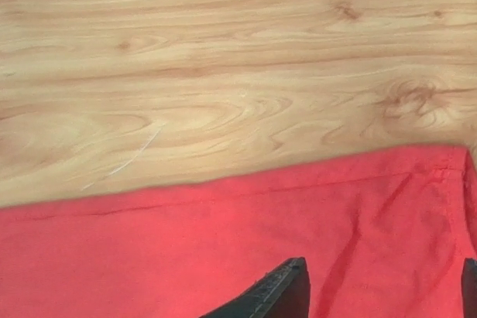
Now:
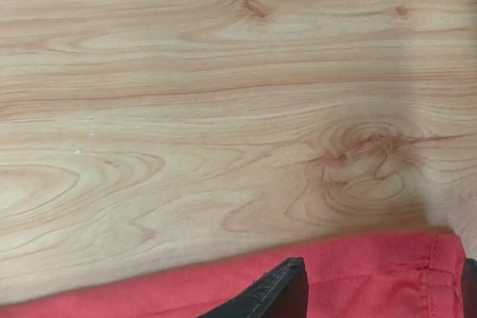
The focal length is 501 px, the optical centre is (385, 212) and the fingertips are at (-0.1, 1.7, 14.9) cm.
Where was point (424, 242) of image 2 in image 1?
[446, 153]
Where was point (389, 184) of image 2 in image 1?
[426, 118]
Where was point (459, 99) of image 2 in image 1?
[472, 66]
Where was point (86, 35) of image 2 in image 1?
[255, 30]
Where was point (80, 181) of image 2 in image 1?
[243, 112]
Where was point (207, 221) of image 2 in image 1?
[312, 138]
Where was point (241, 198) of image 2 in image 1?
[334, 124]
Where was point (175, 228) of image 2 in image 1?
[294, 141]
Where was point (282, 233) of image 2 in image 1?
[357, 146]
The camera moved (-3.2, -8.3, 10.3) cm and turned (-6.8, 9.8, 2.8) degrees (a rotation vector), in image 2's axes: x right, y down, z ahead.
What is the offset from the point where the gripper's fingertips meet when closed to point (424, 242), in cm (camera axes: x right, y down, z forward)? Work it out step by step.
Same point in image 1: (446, 153)
Lens distortion: small
Without the rotation = (446, 153) rotated by (6.8, -9.8, -2.8) degrees = (356, 91)
Disparity in y = 91 - 242 = -151 px
Pixels from centre = 91 - 212 = -121 px
Depth = (focal length * move down - pixels from centre * move ahead) / disparity = (501 * (-8.3) - (-121) * 10.3) / (-151) = (-4158.3 - (-1246.3)) / (-151) = -2912 / (-151) = 19.3 cm
Right of the camera = (x - centre x) * depth / focal length = (424 - 385) * 19.3 / 501 = 1.5 cm
Down from the camera = (y - centre y) * depth / focal length = (242 - 212) * 19.3 / 501 = 1.2 cm
From the fingertips = (right, down, depth) - fingertips = (1.5, 1.2, 19.3) - (-0.1, 1.7, 14.9) = (1.6, -0.5, 4.4) cm
Is that point where the fingertips would close? no
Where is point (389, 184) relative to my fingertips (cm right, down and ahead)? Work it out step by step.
Same point in image 1: (426, 118)
Lens distortion: small
Without the rotation = (426, 118) rotated by (6.8, -9.8, -2.8) degrees = (334, 55)
Disparity in y = 55 - 184 = -129 px
Pixels from centre = 55 - 212 = -157 px
Depth = (focal length * move down - pixels from centre * move ahead) / disparity = (501 * (-8.3) - (-157) * 10.3) / (-129) = (-4158.3 - (-1617.1)) / (-129) = -2541.2 / (-129) = 19.7 cm
Right of the camera = (x - centre x) * depth / focal length = (389 - 385) * 19.7 / 501 = 0.2 cm
Down from the camera = (y - centre y) * depth / focal length = (184 - 212) * 19.7 / 501 = -1.1 cm
From the fingertips = (right, down, depth) - fingertips = (0.2, -1.1, 19.7) - (-0.1, 1.7, 14.9) = (0.3, -2.8, 4.8) cm
Is that point where the fingertips would close? no
